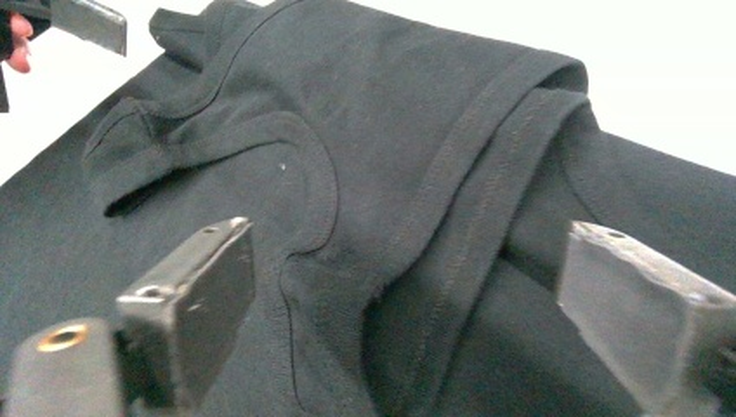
Prompt: What's the as-the-crow-flies distance from point <252, 191> to point <99, 282> in inches? Roughly is fine.
Response: Roughly 4 inches.

Prompt: Which is closer to where the photo was taken from, point <72, 94> or point <23, 292>?
Response: Point <23, 292>.

Prompt: What's the z-distance of point <252, 191> from the camera in inches? Roughly is fine.
Response: Roughly 8 inches.

Prompt: Which is at a greater distance from the camera, point <556, 355> or point <349, 65>?
Response: Point <349, 65>.

Prompt: How far off is point <72, 94> from point <275, 191> in inches? Roughly is fine.
Response: Roughly 9 inches.

Prompt: need distance point <349, 65> to point <556, 355>
(in inches) Roughly is fine.
Response: Roughly 6 inches.

Prompt: So how far away from us is point <99, 282> in this picture in inches? Roughly is fine.
Response: Roughly 8 inches.

Prompt: Tell me the distance from the camera to point <275, 191>. (in inches) Roughly is fine.
Response: Roughly 8 inches.

